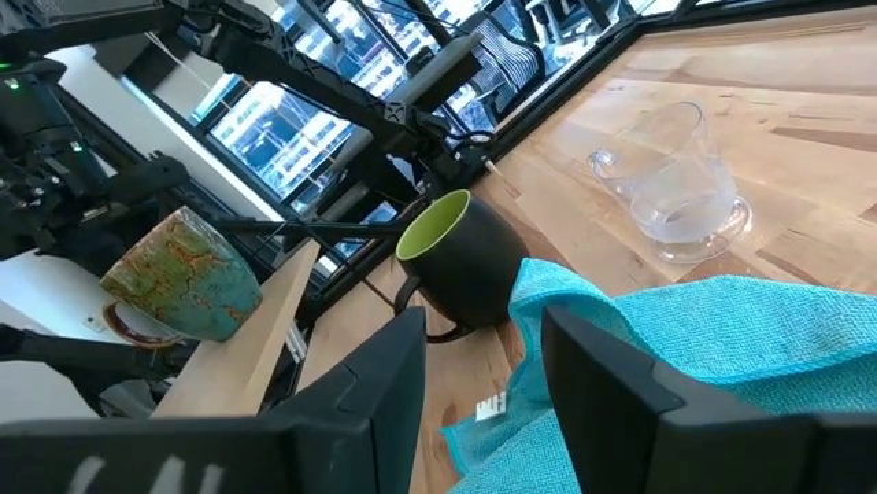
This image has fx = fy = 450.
**Moving left or right — which one takes the gripper toward the blue cloth at 769,338?**
right

**Imagine the robot picked up the blue cloth at 769,338 and placed it at the cup. Would it have moved the object closer to the camera or farther from the camera?**
farther

**Considering only vertical motion in the image, which direction moves the gripper away from the blue cloth at 769,338?**
up

